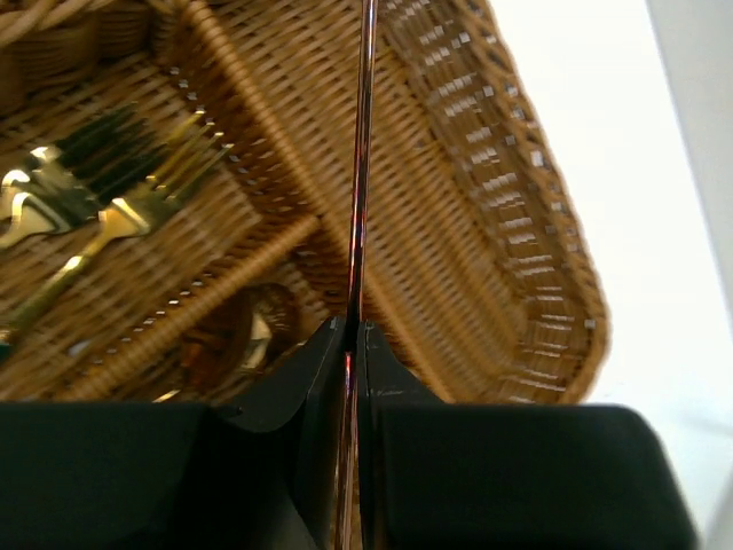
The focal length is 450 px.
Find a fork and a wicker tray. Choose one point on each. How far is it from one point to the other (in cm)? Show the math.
Fork: pixel (67, 180), depth: about 16.8 cm
Wicker tray: pixel (485, 298), depth: about 29.3 cm
Offset in the image plane: about 19.7 cm
Depth offset = 29.3 - 16.8 = 12.5 cm
Straight-line distance = sqrt(offset in the image plane^2 + depth offset^2) = sqrt(19.7^2 + 12.5^2) = 23.3 cm
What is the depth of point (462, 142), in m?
0.254
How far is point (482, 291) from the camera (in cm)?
29.1
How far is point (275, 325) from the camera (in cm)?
21.5
